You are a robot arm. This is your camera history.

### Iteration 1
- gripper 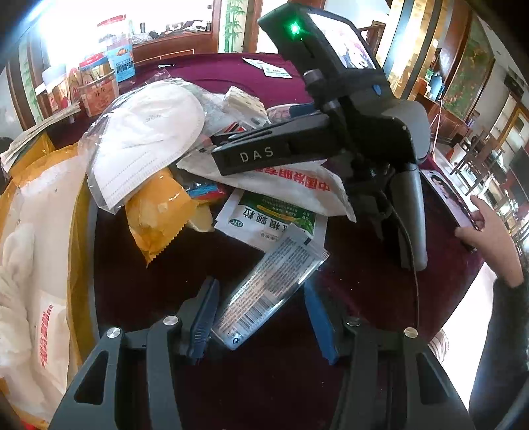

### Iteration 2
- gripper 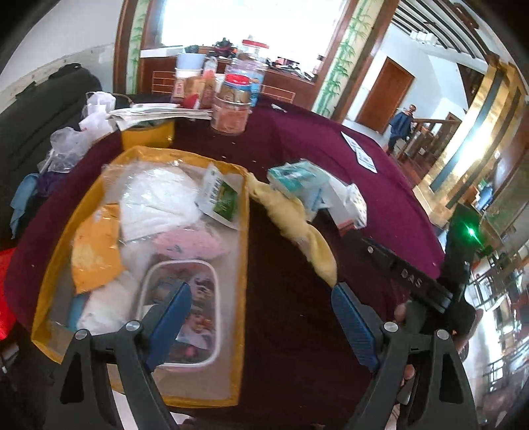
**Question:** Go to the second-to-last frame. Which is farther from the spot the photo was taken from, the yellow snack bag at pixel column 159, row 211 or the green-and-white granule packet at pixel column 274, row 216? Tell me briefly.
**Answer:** The green-and-white granule packet.

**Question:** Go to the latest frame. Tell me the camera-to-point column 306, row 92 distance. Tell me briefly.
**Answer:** Close to 1.061 m.

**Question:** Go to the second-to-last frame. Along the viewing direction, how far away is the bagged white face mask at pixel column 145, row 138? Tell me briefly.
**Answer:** I'd estimate 0.129 m.

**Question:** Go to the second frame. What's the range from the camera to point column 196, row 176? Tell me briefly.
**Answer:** Around 0.268 m.

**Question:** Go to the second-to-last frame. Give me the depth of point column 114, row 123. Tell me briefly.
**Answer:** Somewhere near 0.132 m.

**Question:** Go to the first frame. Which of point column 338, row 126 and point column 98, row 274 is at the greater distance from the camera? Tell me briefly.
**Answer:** Farther: point column 98, row 274

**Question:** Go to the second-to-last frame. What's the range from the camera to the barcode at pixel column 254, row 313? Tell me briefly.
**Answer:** It's 0.109 m away.

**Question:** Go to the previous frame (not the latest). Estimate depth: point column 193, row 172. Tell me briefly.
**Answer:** I'd say 0.131 m.

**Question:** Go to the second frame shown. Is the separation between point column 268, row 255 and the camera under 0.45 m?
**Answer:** yes

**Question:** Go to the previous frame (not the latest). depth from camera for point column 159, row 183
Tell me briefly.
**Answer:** Roughly 0.124 m.

